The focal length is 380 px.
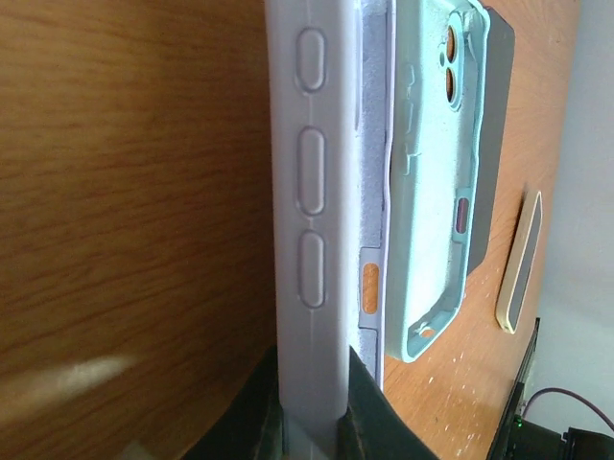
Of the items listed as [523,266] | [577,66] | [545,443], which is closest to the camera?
[523,266]

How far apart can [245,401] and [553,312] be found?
87.6 cm

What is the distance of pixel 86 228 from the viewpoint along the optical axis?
0.060 metres

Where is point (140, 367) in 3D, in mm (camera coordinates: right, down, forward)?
(-31, 26, 71)

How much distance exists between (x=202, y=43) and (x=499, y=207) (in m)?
0.303

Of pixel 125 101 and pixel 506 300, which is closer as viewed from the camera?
pixel 125 101

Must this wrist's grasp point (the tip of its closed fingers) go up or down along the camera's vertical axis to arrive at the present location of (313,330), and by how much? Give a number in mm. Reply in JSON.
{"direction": "up", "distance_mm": 20}

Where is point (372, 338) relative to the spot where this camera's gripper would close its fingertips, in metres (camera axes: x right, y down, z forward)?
(0.021, 0.000, 0.027)

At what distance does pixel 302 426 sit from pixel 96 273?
42 millimetres

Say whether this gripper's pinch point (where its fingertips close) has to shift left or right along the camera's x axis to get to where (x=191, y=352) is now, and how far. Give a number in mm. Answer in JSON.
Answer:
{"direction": "left", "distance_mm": 26}

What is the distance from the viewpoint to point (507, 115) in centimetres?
29.3

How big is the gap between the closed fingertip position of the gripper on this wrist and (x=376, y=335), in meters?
0.035

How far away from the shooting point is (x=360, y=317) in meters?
0.119

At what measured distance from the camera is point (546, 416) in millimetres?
812

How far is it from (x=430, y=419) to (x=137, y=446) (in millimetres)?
213

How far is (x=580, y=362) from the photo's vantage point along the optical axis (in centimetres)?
75.4

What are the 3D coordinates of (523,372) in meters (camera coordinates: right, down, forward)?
(0.379, 0.244, 0.641)

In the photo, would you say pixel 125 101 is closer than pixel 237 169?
Yes

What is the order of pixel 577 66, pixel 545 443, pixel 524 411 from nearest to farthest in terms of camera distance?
pixel 545 443 < pixel 577 66 < pixel 524 411

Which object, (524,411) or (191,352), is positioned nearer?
(191,352)

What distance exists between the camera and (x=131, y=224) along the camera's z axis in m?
0.066

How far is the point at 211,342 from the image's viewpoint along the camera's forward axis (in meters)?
0.085

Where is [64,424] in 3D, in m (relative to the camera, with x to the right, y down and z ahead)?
(-0.040, 0.032, 0.062)

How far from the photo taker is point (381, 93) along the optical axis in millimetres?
104

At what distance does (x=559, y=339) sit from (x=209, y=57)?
918 millimetres

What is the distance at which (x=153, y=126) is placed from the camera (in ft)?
0.219
